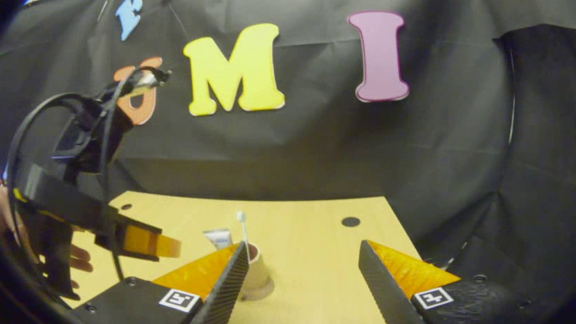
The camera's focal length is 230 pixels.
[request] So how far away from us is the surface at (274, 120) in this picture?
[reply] approx. 67.1 cm
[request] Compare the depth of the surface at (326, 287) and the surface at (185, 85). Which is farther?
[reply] the surface at (185, 85)
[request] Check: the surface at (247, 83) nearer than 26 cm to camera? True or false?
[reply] false
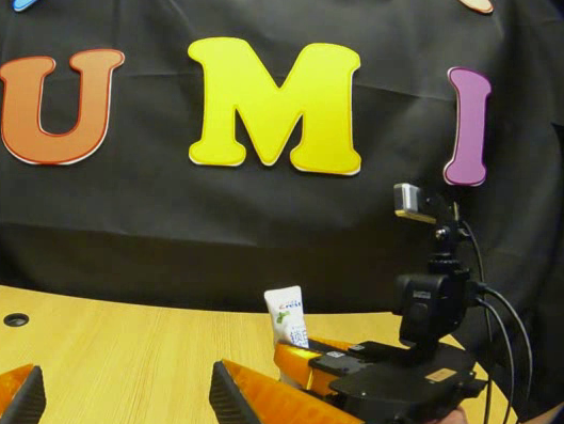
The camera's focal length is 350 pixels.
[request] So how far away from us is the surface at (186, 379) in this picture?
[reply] approx. 40.8 cm
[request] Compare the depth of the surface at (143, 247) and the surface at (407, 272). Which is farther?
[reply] the surface at (407, 272)
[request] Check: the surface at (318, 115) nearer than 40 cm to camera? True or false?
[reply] false
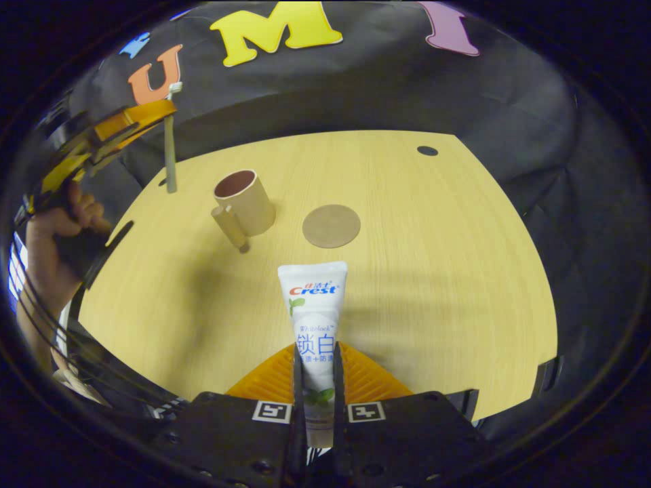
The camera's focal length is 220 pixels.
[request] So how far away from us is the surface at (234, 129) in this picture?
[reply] approx. 64.7 cm
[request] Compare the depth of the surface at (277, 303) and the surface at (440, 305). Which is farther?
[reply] the surface at (277, 303)
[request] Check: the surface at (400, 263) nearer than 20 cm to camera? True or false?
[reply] false
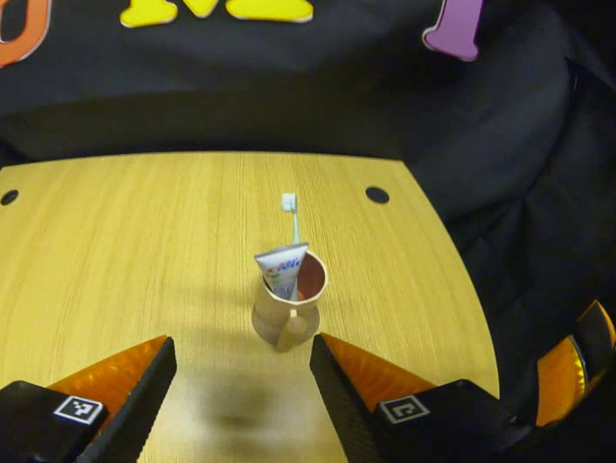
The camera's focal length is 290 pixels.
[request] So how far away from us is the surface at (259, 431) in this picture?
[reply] approx. 20.5 cm
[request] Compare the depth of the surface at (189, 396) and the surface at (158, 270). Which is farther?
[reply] the surface at (158, 270)
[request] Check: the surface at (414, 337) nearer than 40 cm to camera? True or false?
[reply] true
